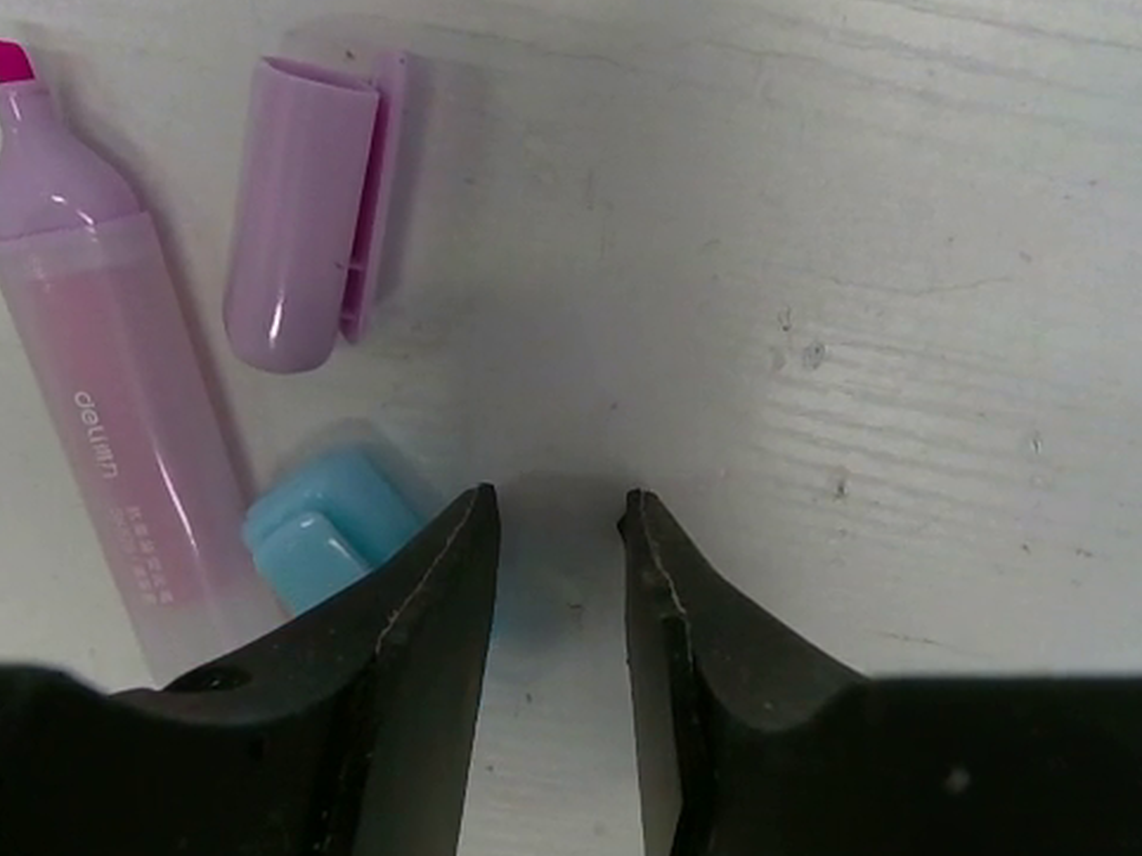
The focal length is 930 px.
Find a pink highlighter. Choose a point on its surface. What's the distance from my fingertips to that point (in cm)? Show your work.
Where the fingertips would meet: at (559, 514), depth ≈ 14.9 cm
Pink highlighter: at (74, 254), depth ≈ 13.2 cm
Ahead = object depth - fingertip depth = 13.2 - 14.9 = -1.7 cm
Right of the fingertips ≈ -6.9 cm
Down from the fingertips ≈ -3.9 cm
Total distance = sqrt(ahead^2 + right^2 + down^2) = sqrt((-1.7)^2 + (-6.9)^2 + (-3.9)^2) = 8.1 cm
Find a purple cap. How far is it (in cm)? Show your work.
Location: (322, 126)
Edge pixels: (240, 200), (383, 218)
Apparent size = sqrt((383 - 240)^2 + (218 - 200)^2) = 144 px
True size ≈ 1.9 cm
Distance from the camera = focal length * true size / apparent size = 930 * 1.9 / 144 = 12.3 cm
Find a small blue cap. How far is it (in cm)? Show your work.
Location: (332, 521)
Edge pixels: (260, 572), (385, 483)
Apparent size = sqrt((385 - 260)^2 + (572 - 483)^2) = 153 px
True size ≈ 2.3 cm
Distance from the camera = focal length * true size / apparent size = 930 * 2.3 / 153 = 14.0 cm
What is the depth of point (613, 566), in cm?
15.5
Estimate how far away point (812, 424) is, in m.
0.144
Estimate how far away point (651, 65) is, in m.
0.128
